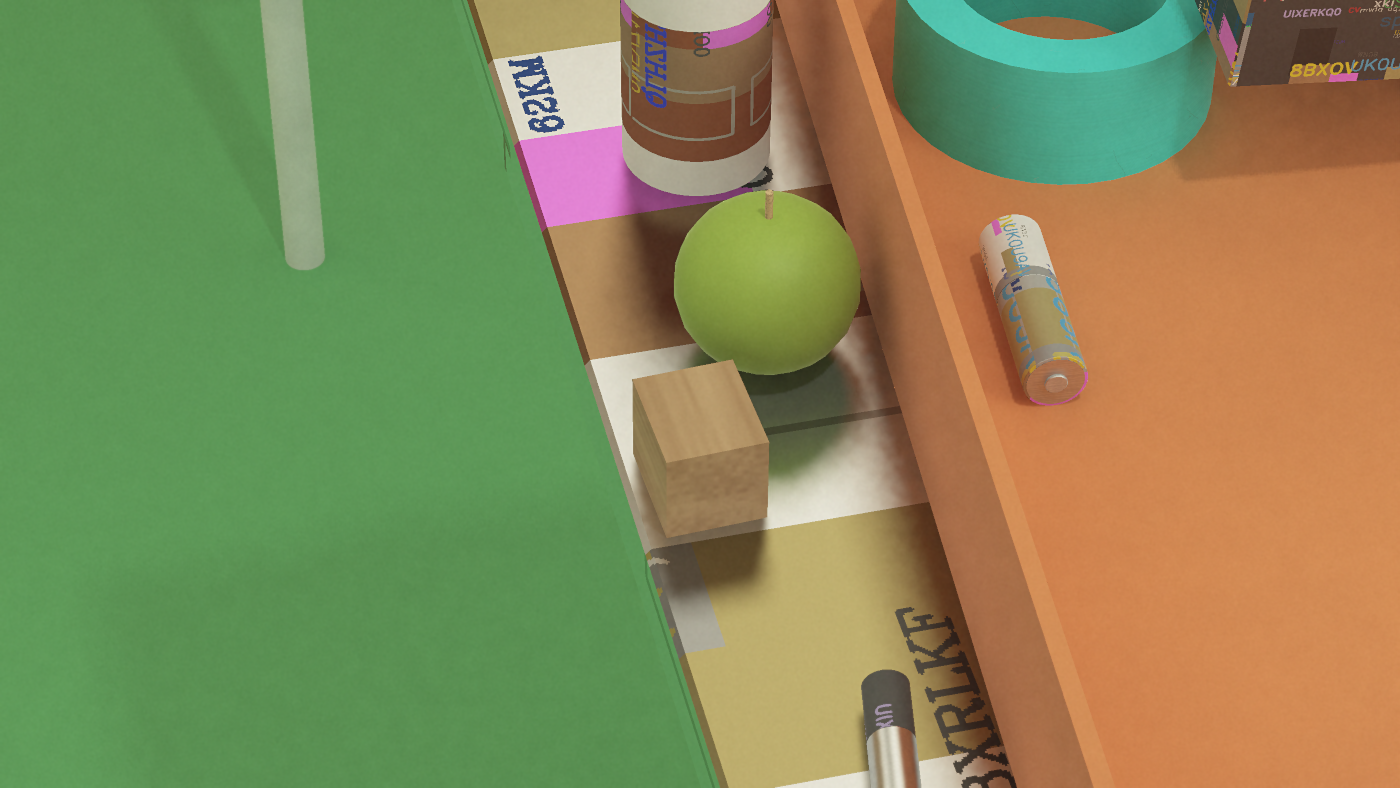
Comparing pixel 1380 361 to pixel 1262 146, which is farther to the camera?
pixel 1262 146

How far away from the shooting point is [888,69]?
1.27 m

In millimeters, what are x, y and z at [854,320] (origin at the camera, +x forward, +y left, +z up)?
(1183, -50, 24)

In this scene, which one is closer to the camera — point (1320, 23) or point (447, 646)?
point (1320, 23)

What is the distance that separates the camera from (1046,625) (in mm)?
982

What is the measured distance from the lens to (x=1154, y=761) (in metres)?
1.04

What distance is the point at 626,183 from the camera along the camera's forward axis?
1.23 m

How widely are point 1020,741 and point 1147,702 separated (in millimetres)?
52

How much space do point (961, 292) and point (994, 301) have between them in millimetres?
11

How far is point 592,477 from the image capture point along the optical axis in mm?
2419

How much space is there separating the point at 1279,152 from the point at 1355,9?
90 millimetres

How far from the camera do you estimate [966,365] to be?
1.06 meters

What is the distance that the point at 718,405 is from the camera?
43.58 inches

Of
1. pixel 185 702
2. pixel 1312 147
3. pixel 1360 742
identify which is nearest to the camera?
pixel 1360 742

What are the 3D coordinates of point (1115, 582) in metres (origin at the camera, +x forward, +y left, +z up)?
(1.093, -0.125, -0.057)

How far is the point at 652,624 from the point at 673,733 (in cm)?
114.6

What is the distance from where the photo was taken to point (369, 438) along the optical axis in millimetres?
2446
